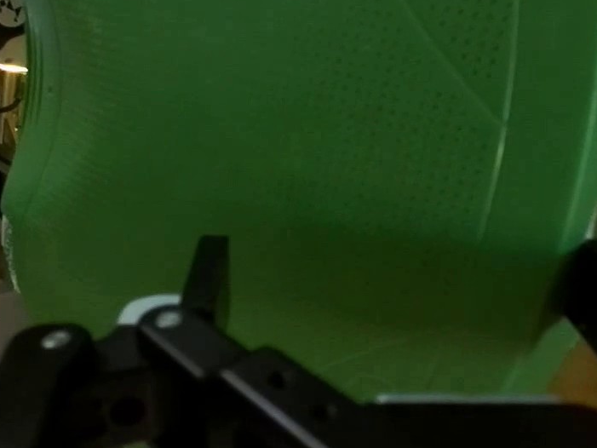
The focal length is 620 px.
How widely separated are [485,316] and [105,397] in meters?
0.10

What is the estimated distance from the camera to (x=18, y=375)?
0.10 meters

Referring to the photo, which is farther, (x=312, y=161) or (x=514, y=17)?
(x=312, y=161)

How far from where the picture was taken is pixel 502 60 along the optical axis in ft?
0.47

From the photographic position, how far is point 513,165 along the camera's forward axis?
0.15 meters

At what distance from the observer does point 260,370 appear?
3.74 inches

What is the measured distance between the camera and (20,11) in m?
0.59

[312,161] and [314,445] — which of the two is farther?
[312,161]

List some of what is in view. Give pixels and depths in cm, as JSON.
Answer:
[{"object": "lid", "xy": [307, 74], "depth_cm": 16.6}]

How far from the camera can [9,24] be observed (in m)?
0.59

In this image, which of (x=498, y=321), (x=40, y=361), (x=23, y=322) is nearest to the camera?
(x=40, y=361)

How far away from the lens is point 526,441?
9.1 cm

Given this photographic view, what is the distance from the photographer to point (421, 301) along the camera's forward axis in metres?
0.17

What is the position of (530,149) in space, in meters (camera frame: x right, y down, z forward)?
(0.054, -0.017, 0.146)

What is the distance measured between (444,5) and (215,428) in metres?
0.11

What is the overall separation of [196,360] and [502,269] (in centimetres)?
8.7

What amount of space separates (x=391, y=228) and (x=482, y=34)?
53 millimetres

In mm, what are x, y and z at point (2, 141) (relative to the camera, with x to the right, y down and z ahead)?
(-396, -110, 820)
